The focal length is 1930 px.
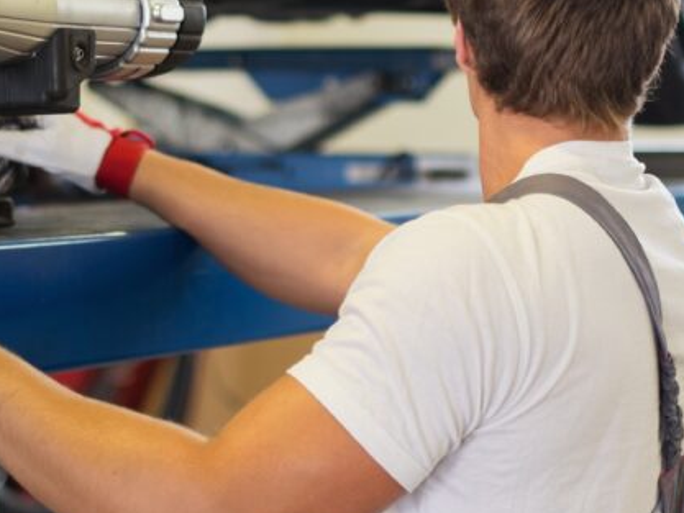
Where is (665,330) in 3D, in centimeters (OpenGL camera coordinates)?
(28, -6, -165)

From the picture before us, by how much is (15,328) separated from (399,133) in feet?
18.5

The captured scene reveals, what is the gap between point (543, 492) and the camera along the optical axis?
159 cm

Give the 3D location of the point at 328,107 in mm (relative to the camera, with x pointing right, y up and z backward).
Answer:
(-28, 317, -4083)

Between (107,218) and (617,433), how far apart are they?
757 mm

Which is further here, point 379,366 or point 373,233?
point 373,233

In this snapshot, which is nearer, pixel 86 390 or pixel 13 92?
pixel 13 92

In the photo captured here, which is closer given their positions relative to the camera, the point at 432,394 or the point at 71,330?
the point at 432,394

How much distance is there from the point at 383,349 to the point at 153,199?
0.65m

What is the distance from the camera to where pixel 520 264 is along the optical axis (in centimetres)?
152

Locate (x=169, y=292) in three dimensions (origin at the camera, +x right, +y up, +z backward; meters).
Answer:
(-0.17, -0.04, -1.95)

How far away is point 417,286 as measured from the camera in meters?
1.48

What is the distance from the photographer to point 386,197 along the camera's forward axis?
273cm

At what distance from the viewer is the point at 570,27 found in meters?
1.59

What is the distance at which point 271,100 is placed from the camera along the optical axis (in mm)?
4544

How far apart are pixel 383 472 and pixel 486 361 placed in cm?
12

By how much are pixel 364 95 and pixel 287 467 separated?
268 centimetres

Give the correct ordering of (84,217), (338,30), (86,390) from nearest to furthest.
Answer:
(84,217) < (86,390) < (338,30)

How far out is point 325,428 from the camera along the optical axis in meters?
1.46

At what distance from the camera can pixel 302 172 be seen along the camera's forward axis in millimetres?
3607

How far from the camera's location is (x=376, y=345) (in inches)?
57.5

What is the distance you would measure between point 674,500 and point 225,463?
48cm

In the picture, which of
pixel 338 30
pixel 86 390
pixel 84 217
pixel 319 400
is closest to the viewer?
pixel 319 400
